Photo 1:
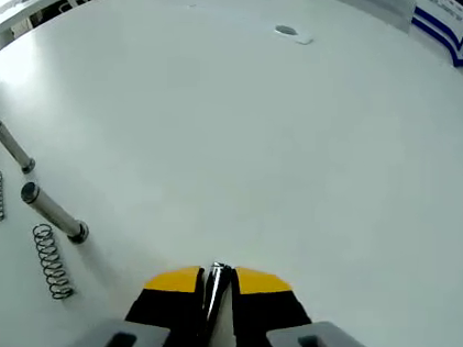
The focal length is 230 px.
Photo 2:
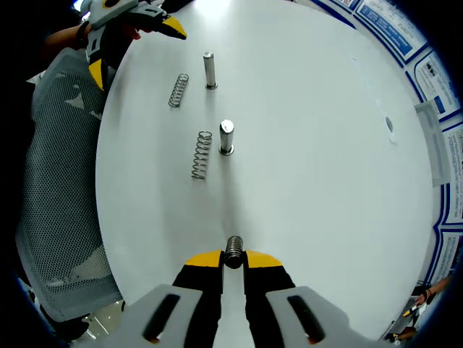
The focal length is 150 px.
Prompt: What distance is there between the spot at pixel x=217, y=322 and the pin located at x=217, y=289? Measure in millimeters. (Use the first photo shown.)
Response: 21 mm.

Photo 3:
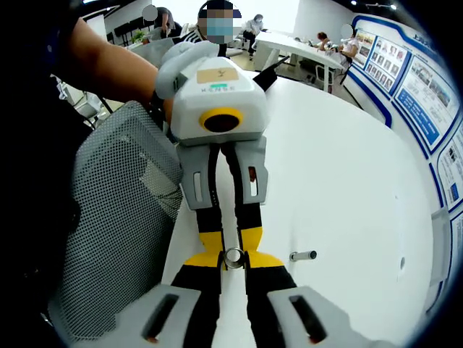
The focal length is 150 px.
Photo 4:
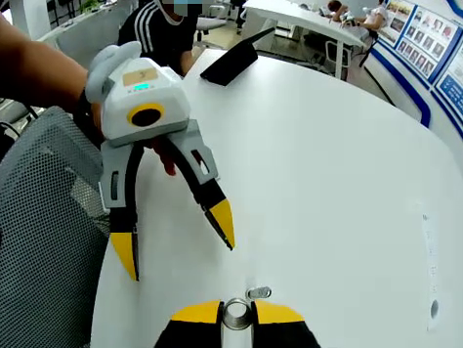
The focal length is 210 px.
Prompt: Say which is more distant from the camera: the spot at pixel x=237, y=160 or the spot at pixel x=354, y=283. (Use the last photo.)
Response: The spot at pixel x=237, y=160.

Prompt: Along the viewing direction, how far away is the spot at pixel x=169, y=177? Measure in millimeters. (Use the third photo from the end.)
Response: 163 mm.

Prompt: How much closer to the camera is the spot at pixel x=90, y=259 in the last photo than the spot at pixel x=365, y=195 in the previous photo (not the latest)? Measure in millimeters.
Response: 50 mm.

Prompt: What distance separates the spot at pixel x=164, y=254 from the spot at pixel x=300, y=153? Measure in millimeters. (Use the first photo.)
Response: 126 mm.

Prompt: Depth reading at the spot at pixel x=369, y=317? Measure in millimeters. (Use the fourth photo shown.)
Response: 192 mm.

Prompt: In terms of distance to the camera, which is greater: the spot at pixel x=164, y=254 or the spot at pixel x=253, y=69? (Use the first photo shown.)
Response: The spot at pixel x=253, y=69.

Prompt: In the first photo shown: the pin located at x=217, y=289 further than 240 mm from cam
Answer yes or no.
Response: No.

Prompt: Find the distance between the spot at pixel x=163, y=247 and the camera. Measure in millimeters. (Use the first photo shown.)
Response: 132 mm.

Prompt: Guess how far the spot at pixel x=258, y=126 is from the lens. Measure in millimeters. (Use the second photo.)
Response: 175 mm.

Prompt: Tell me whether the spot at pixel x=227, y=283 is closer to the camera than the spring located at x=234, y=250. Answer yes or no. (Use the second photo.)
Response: No.

